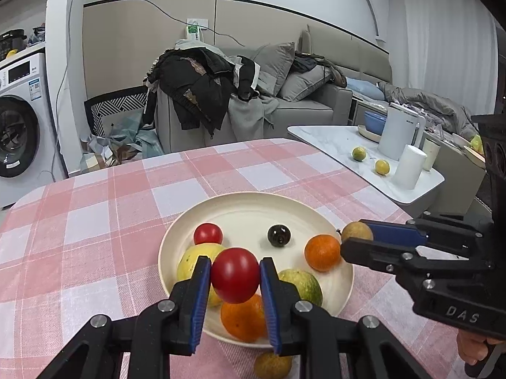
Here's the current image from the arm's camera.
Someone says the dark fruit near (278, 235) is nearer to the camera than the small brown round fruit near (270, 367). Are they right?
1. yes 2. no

2. no

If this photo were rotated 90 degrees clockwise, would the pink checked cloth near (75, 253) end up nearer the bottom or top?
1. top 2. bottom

1. top

